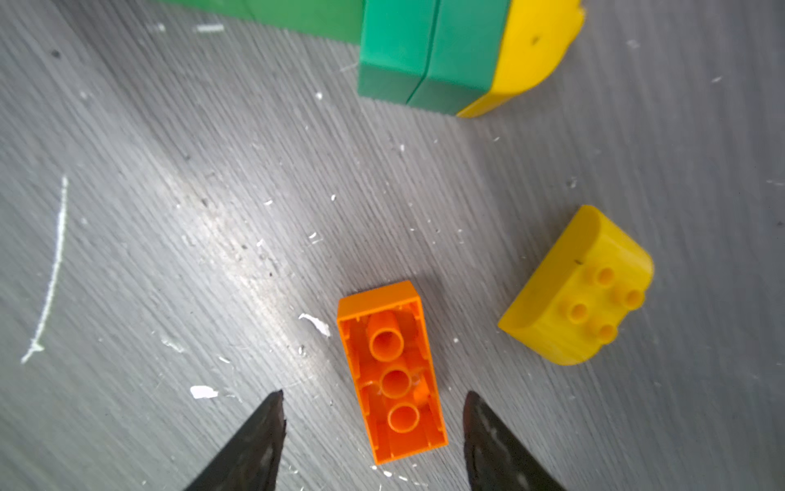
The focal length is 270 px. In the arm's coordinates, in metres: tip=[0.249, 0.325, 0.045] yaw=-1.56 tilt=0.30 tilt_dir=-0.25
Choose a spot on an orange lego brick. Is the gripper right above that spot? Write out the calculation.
Orange lego brick: pixel (380, 316)
Spot straight below the gripper: (378, 386)
Error right in the image ≈ 0.000 m
Error up in the image ≈ 0.024 m
Image right, in the arm's axes = (cos(yaw), sin(yaw)) = (cos(-1.56), sin(-1.56)) = (0.011, -1.000)
Image up, in the arm's axes = (-sin(yaw), cos(yaw)) = (1.000, 0.011)
Move = error right * image right + error up * image up = 0.000 * (0.011, -1.000) + 0.024 * (1.000, 0.011) = (0.024, 0.000) m
New position = tip + move = (0.249, 0.325) + (0.024, 0.000) = (0.273, 0.325) m
Length of the move = sqrt(0.024^2 + 0.000^2) = 0.024 m
Lined up (within 0.02 m)? 0.024 >= 0.02, so no
